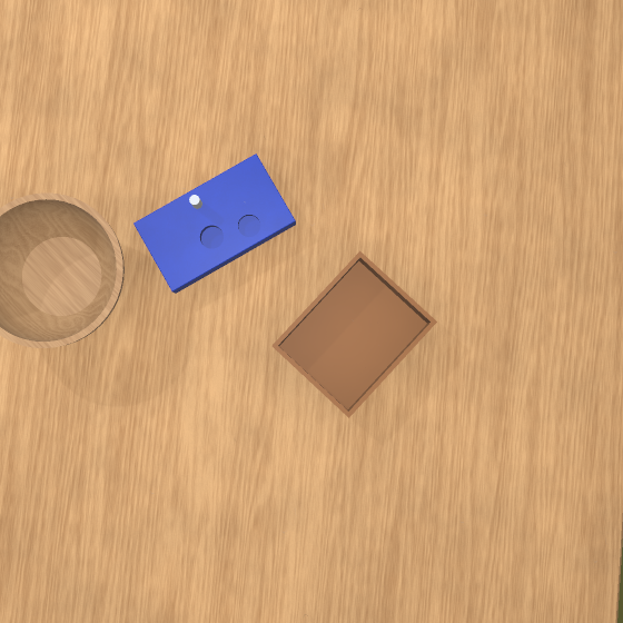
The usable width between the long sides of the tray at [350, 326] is 0.071 meters.
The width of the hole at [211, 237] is 0.018 meters.
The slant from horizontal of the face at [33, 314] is 45 degrees.
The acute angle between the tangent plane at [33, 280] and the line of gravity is 90 degrees.
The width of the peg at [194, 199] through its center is 0.008 meters.
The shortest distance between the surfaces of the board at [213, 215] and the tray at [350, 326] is 0.051 meters.
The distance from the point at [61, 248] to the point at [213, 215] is 0.120 meters.
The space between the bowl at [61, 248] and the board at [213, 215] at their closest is 0.020 meters.
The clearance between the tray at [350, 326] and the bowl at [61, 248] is 0.116 meters.
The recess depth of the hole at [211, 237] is 0.007 meters.
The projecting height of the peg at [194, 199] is 0.015 meters.
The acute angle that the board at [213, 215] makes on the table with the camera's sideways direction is 30 degrees.
